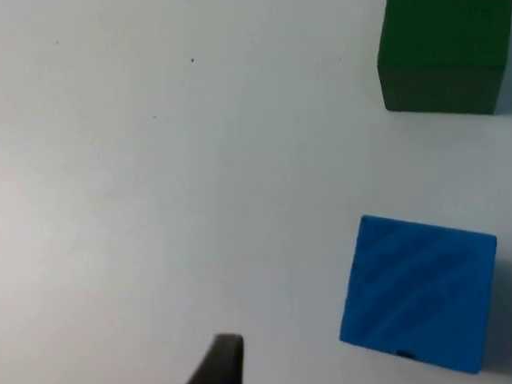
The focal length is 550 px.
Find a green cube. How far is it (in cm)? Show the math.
Location: (443, 51)
Opposite edges: (379, 49), (507, 54)
Size in pixels = sqrt((507 - 379)^2 + (54 - 49)^2) = 128 px
Real size ≈ 4.9 cm
Distance from the camera = focal length * real size / size in pixels = 550 * 4.9 / 128 = 21.1 cm
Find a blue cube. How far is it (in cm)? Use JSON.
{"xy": [418, 292], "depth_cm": 19.6}
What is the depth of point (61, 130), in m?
0.329
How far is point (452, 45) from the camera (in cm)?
22.2
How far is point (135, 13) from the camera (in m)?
0.333
